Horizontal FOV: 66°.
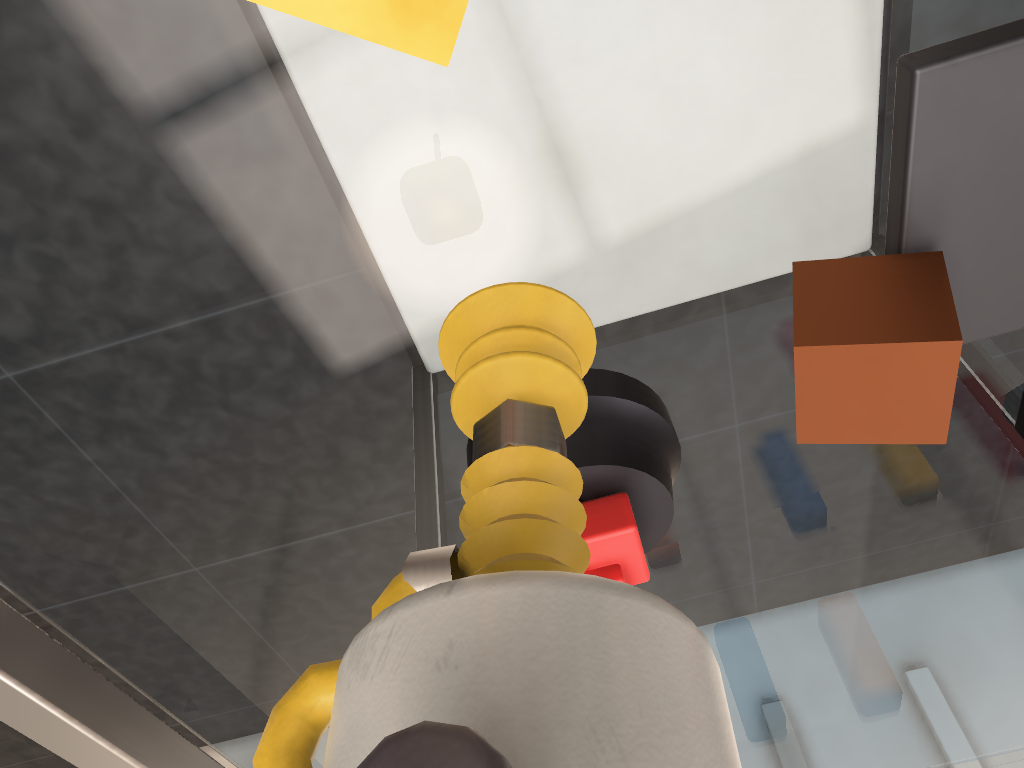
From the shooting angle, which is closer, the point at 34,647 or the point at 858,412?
the point at 858,412

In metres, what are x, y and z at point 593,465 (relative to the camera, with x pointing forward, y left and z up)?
(0.282, -0.029, -0.029)

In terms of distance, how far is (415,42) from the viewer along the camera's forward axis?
0.564 feet

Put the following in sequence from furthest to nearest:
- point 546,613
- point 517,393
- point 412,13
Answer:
point 412,13
point 517,393
point 546,613

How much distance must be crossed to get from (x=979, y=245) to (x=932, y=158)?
45 mm

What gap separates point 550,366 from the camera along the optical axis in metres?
0.109

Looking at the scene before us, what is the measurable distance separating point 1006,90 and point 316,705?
257 millimetres

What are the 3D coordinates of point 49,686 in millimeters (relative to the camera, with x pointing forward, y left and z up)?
(356, 209, -137)

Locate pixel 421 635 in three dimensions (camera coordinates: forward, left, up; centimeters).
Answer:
(6.9, 0.8, -2.2)

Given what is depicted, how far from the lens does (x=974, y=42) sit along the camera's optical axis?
0.230 metres

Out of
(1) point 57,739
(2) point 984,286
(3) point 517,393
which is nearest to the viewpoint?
(3) point 517,393

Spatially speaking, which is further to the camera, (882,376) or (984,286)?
(984,286)

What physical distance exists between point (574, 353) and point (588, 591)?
0.169 feet

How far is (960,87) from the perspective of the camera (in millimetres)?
234

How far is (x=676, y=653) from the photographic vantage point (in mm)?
70

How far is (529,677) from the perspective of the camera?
6.4 cm

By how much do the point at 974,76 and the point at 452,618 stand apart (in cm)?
24.3

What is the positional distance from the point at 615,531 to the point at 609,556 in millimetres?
13

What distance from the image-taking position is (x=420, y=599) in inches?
2.84

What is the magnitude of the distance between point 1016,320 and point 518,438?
27.6 centimetres

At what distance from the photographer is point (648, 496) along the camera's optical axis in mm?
297

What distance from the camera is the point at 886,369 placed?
252mm
